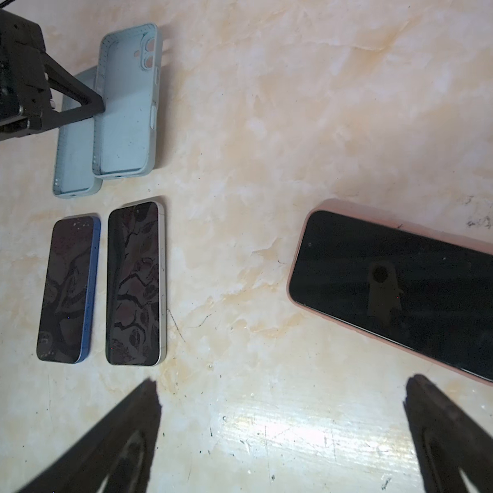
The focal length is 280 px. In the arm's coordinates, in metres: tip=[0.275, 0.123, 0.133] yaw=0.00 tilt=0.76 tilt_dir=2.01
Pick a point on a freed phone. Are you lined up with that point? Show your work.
Freed phone: at (445, 298)
Where the gripper would land if lowered vertically: (340, 339)
Offset right in the image ≈ 0.070 m
Offset up in the image ≈ 0.027 m
Image right, in the arm's axes = (cos(yaw), sin(yaw)) = (cos(0.00), sin(0.00)) = (1.000, 0.000)
Image up, in the arm's axes = (-sin(yaw), cos(yaw)) = (0.000, 1.000)
Move = offset right · image right + offset up · image up = 0.070 · (1.000, 0.000) + 0.027 · (0.000, 1.000) = (0.070, 0.027) m
Goal = tip + move = (0.275, 0.123) + (0.070, 0.027) = (0.345, 0.150) m
Distance to move = √(0.070² + 0.027²) = 0.075 m
Lined up (within 0.02 m)? 0.075 ≥ 0.02, so no
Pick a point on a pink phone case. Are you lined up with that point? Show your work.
Pink phone case: at (357, 211)
Where the gripper would land if lowered vertically: (340, 339)
Offset right in the image ≈ 0.018 m
Offset up in the image ≈ 0.089 m
Image right, in the arm's axes = (cos(yaw), sin(yaw)) = (cos(0.00), sin(0.00)) = (1.000, 0.000)
Image up, in the arm's axes = (-sin(yaw), cos(yaw)) = (0.000, 1.000)
Move = offset right · image right + offset up · image up = 0.018 · (1.000, 0.000) + 0.089 · (0.000, 1.000) = (0.018, 0.089) m
Goal = tip + move = (0.275, 0.123) + (0.018, 0.089) = (0.293, 0.212) m
Distance to move = √(0.018² + 0.089²) = 0.091 m
Lined up (within 0.02 m)? 0.091 ≥ 0.02, so no
